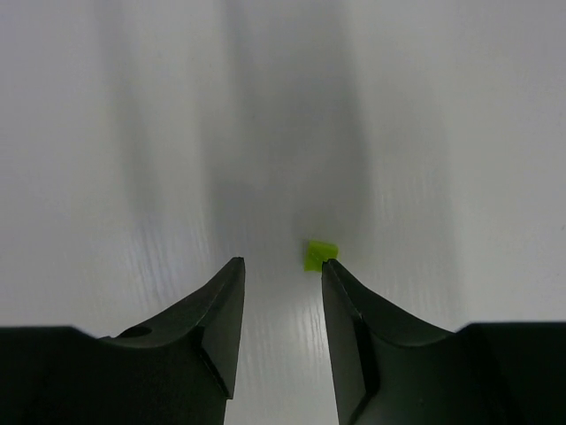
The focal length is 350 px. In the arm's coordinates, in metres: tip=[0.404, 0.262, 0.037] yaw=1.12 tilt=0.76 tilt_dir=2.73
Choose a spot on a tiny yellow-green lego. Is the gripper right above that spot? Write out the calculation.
Tiny yellow-green lego: at (319, 251)
Where the gripper would land: (286, 246)
Offset right in the picture ≈ 0.019 m
Offset up in the picture ≈ -0.002 m
Picture right, in the arm's axes = (cos(yaw), sin(yaw)) = (cos(1.12), sin(1.12)) = (0.436, 0.900)
Picture up, in the arm's axes = (-sin(yaw), cos(yaw)) = (-0.900, 0.436)
Move = offset right × picture right + offset up × picture up = 0.019 × (0.436, 0.900) + (-0.002) × (-0.900, 0.436) = (0.010, 0.016) m
Target = tip + move = (0.404, 0.262) + (0.010, 0.016) = (0.414, 0.278) m
Distance to move = √(0.010² + 0.016²) = 0.019 m
Lined up (within 0.02 m)? 0.019 < 0.02, so yes
